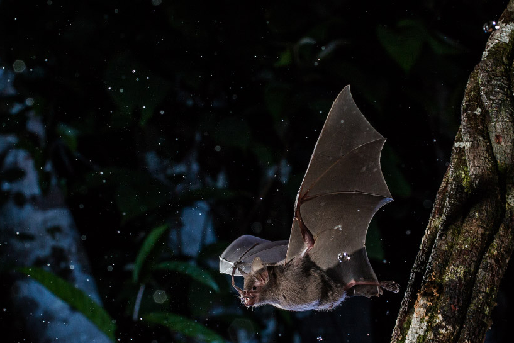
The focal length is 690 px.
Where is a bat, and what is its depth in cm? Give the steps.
Pixel: (321, 225)
Endpoints: (280, 306), (370, 125)
Apparent size = √((370 − 280)² + (306 − 125)²) = 202 px
Physical size ≈ 14.4 cm
Depth = focal length × physical size ÷ apparent size = 690 × 14.4 ÷ 202 = 49.2 cm
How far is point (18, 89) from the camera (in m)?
0.952
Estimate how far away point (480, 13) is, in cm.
86.0
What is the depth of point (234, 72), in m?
0.921
